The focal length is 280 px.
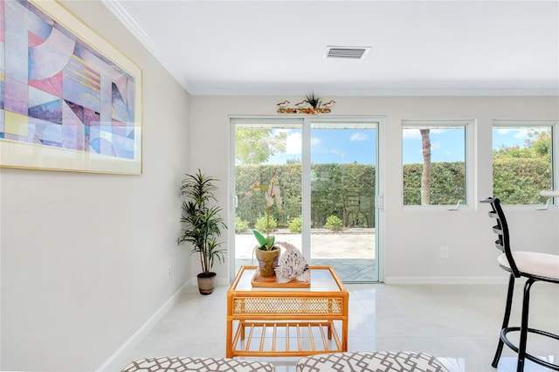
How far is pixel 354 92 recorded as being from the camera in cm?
336

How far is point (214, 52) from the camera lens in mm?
2445

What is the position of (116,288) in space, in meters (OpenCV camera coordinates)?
(-1.08, 0.68, 1.84)

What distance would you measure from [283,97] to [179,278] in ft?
7.88

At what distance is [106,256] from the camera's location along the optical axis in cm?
172

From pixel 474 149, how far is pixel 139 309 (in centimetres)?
397

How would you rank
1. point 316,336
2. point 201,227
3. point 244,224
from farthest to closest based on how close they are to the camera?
point 244,224 → point 201,227 → point 316,336

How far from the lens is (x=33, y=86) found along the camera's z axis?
1.20 meters

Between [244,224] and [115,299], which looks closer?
[115,299]

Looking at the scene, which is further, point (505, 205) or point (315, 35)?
point (505, 205)

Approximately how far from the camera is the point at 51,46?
1.28 m

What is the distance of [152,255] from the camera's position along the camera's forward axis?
7.72 ft

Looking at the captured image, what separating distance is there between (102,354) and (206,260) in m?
1.50

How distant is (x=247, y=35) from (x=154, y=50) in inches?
32.3

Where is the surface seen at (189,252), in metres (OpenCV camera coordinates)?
(-1.07, 0.80, 3.32)

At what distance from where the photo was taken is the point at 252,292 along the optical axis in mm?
1723

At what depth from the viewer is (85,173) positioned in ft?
5.01

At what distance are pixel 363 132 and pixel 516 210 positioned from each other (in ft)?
6.82

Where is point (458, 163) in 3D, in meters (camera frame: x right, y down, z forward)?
(2.26, -0.28, 3.51)

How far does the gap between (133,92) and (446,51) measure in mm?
2581

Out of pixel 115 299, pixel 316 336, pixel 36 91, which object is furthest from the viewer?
pixel 316 336

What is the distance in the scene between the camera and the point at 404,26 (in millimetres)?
2004

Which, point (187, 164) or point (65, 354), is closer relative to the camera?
point (65, 354)
